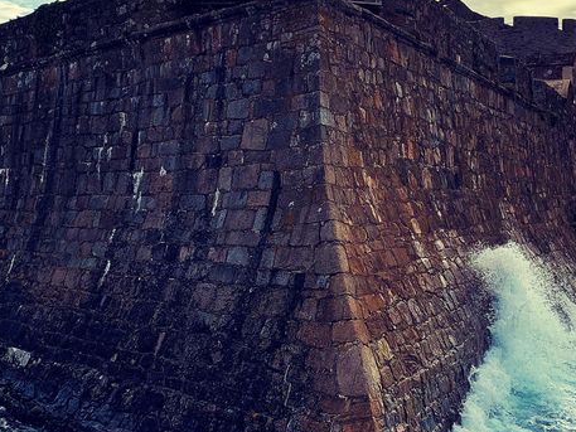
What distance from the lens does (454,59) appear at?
467 inches

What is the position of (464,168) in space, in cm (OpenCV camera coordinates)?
(278, -77, 1193)

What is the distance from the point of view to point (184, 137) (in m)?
9.32

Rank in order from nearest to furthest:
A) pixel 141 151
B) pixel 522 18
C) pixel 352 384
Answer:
pixel 352 384 < pixel 141 151 < pixel 522 18

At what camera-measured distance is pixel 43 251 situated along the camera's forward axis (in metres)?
11.4

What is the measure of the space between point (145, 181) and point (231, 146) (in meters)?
1.73

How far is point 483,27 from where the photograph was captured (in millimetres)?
30994

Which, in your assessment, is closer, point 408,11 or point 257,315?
point 257,315

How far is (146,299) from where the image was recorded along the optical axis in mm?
9025

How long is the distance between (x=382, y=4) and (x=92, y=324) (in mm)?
5566

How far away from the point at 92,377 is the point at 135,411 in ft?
3.60

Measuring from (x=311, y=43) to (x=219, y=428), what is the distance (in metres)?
4.01

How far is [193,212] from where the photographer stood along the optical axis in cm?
889

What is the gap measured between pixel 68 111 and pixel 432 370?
22.5 ft

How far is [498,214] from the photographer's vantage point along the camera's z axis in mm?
13433

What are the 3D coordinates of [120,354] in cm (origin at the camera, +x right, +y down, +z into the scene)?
(-197, 162, 905)

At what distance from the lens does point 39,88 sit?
41.4 ft

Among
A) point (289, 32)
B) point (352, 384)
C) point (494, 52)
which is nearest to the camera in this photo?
point (352, 384)

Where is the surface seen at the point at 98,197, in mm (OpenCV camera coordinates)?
(-2636, -276, 10629)

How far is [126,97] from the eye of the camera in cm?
1049

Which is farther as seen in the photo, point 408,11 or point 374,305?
point 408,11

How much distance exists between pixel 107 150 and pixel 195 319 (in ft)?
11.5
